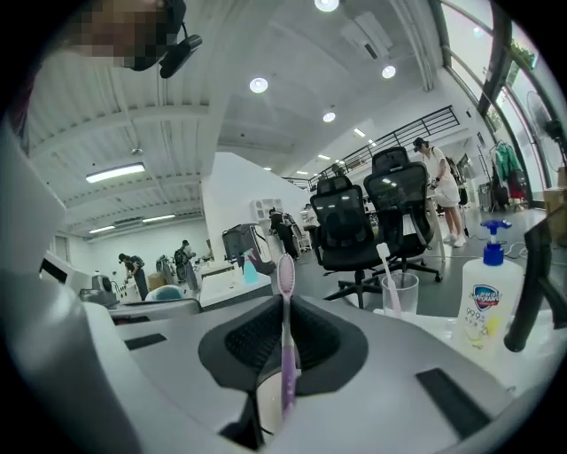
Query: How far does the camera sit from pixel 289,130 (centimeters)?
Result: Approximately 556.8 centimeters.
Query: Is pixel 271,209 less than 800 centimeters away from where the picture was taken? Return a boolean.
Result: true
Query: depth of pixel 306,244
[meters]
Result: Depth: 4.367 meters.
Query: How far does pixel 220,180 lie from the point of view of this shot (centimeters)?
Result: Close to 315.1 centimeters.
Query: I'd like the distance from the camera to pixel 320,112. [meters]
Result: 4.600 meters from the camera.
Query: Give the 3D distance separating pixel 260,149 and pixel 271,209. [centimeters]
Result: Somewhere around 495.8 centimeters.
